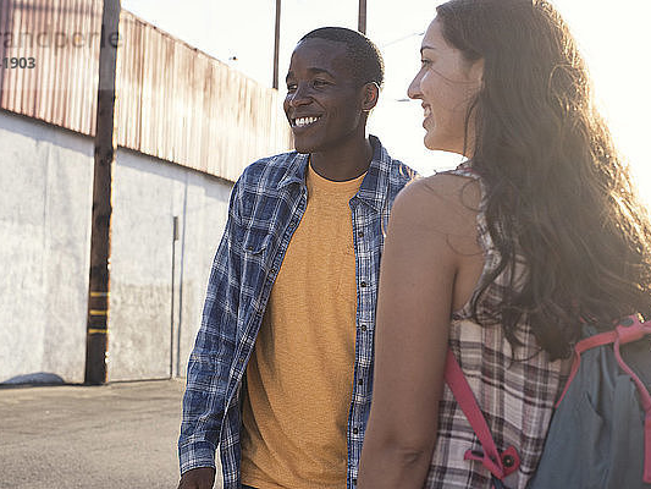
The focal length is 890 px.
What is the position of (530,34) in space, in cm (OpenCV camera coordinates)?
(37, -37, 159)

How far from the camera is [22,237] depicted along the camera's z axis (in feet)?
47.4

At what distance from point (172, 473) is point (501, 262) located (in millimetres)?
6020

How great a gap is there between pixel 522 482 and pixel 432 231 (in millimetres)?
431

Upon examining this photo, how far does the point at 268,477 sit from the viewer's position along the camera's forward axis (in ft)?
8.70

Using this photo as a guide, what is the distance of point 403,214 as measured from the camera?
152 centimetres

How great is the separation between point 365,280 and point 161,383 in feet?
47.5

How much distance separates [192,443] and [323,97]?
1.23 m

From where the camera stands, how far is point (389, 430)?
150 cm

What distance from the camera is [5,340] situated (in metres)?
14.1

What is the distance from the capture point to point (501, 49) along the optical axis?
62.6 inches

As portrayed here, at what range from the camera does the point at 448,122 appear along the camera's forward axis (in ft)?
5.50

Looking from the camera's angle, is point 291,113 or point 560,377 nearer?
point 560,377

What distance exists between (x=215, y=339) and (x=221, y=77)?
18.5 metres

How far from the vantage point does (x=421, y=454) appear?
1500 millimetres

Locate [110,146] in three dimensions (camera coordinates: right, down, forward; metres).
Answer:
(-3.48, -1.59, 14.31)

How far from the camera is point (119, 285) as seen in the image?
16.9 meters

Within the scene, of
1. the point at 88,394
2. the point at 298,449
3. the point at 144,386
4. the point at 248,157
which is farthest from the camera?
the point at 248,157

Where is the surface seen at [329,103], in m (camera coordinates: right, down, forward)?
(0.01, -0.48, 3.02)

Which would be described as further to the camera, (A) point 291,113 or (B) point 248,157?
(B) point 248,157

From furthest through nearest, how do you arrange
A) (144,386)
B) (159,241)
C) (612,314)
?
(159,241) → (144,386) → (612,314)

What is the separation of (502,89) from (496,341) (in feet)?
1.46

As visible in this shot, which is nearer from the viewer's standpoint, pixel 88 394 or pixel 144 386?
pixel 88 394
